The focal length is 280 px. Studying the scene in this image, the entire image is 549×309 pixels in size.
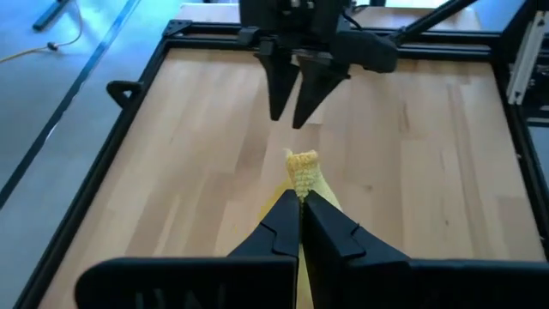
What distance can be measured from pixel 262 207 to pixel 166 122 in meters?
0.274

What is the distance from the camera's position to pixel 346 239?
67mm

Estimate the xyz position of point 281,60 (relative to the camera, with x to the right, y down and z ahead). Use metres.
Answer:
(0.005, -0.112, 0.321)

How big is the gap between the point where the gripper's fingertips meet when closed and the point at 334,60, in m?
0.194

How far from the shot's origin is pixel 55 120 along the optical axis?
1.789 m

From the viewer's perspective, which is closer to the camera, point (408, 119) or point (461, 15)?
point (408, 119)

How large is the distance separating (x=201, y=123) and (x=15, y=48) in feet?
8.697

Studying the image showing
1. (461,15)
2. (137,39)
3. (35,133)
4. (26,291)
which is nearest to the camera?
(26,291)

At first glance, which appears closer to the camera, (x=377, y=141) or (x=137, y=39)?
(x=377, y=141)

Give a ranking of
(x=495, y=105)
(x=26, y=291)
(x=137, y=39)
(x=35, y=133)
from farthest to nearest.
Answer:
(x=137, y=39) > (x=35, y=133) > (x=495, y=105) > (x=26, y=291)

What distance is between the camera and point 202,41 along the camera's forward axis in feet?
2.156

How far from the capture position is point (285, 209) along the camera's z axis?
0.281 feet

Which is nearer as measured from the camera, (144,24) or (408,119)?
(408,119)

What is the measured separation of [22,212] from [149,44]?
136.6cm

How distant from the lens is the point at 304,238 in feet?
0.300

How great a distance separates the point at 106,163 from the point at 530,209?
28.14 inches

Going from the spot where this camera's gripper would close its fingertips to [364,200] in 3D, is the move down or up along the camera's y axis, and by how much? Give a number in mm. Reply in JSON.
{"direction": "down", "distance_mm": 50}

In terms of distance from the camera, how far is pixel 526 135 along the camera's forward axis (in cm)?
47.5

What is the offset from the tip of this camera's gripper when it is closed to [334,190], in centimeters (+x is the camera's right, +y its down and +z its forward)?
(8.4, 3.5, 35.1)

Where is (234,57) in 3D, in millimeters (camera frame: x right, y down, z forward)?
(-98, -232, 641)

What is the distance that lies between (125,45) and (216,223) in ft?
7.213

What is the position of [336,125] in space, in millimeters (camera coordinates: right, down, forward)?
(112, -59, 522)

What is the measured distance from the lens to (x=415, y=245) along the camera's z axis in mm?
405

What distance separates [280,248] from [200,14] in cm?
79.2

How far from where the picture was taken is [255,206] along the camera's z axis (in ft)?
1.505

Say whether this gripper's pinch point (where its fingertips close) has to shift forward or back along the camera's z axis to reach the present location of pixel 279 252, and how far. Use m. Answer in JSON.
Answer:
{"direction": "back", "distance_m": 0.049}

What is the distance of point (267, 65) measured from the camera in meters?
0.316
